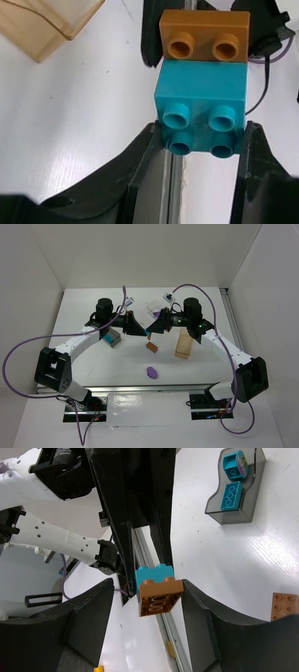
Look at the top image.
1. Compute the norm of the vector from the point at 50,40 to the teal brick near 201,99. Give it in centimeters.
Around 32.4 centimetres.
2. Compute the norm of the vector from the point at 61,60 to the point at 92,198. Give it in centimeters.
Around 35.8 centimetres.
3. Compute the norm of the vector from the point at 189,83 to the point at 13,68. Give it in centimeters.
Around 29.3 centimetres.
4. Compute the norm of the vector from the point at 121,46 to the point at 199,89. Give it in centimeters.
Around 36.8 centimetres.
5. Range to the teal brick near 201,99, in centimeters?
Around 12.7 centimetres.
